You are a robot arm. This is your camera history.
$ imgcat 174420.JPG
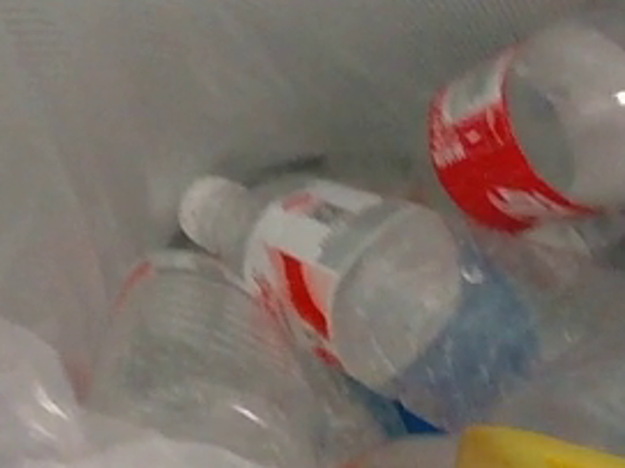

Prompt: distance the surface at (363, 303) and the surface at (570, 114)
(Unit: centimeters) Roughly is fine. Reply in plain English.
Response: The surface at (363, 303) and the surface at (570, 114) sit about 9 centimeters from each other.

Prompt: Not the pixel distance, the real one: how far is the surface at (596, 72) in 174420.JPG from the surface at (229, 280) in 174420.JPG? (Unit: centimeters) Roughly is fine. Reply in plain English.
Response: The Euclidean distance from the surface at (596, 72) in 174420.JPG to the surface at (229, 280) in 174420.JPG measures 14 centimeters.

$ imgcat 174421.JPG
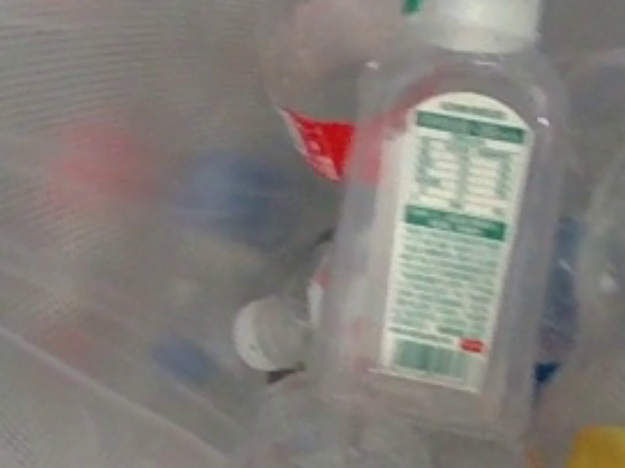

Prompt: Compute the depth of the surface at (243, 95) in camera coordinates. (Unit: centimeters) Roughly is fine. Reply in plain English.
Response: From the lens, the surface at (243, 95) is about 35 centimeters away.

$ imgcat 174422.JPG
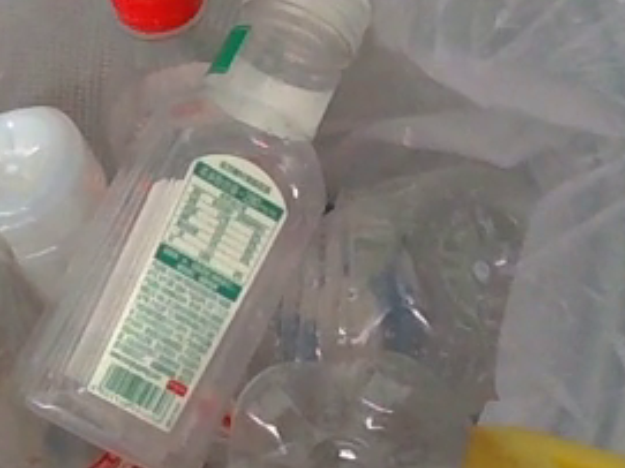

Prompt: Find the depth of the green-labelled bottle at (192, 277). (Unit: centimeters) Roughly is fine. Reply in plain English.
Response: The distance from the camera to the green-labelled bottle at (192, 277) is 25 centimeters.

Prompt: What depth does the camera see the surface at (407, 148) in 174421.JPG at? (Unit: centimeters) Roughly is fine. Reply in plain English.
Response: Along the camera's viewing axis, the surface at (407, 148) in 174421.JPG is 25 centimeters out.

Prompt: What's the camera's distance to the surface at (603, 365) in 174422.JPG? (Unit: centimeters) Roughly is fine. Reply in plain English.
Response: In camera coordinates, the surface at (603, 365) in 174422.JPG has a depth of 15 centimeters.

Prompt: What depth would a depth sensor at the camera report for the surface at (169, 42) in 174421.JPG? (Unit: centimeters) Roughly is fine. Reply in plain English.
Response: Measured from the camera, the surface at (169, 42) in 174421.JPG is 31 centimeters away.

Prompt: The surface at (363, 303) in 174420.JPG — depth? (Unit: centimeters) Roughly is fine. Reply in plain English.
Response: The camera is separated from the surface at (363, 303) in 174420.JPG by 32 centimeters.

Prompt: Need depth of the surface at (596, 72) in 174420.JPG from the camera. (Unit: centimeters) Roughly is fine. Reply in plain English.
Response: The surface at (596, 72) in 174420.JPG lies at roughly 29 centimeters from the camera.

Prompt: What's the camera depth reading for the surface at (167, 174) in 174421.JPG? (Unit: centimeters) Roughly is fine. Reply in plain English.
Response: From the lens, the surface at (167, 174) in 174421.JPG is about 35 centimeters away.

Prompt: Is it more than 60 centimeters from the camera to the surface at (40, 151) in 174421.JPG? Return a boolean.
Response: False

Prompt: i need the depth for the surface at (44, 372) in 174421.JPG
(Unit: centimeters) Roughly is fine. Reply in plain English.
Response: The camera is separated from the surface at (44, 372) in 174421.JPG by 28 centimeters.

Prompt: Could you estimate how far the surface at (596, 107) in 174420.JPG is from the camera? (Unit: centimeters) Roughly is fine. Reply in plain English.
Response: Along the camera's viewing axis, the surface at (596, 107) in 174420.JPG is 29 centimeters out.

